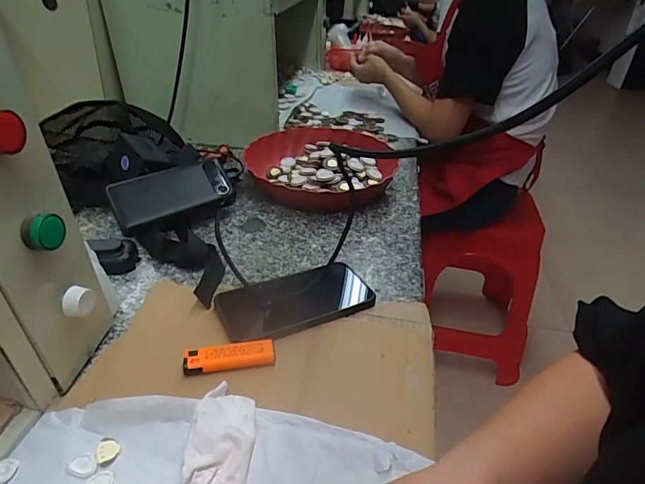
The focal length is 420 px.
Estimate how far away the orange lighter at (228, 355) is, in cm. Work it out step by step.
Endpoints: (182, 363), (274, 351)
True span ≈ 8.5 cm
Span in the image = √((274 - 182)² + (363 - 351)²) = 93 px
Distance = focal length × true span / span in the image = 420 × 8.5 / 93 = 38.4 cm
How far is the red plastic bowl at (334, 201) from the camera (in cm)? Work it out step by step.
Endpoints: (242, 154), (397, 169)
True span ≈ 26.1 cm
Span in the image = √((397 - 242)² + (169 - 154)²) = 156 px
Distance = focal length × true span / span in the image = 420 × 26.1 / 156 = 70.3 cm
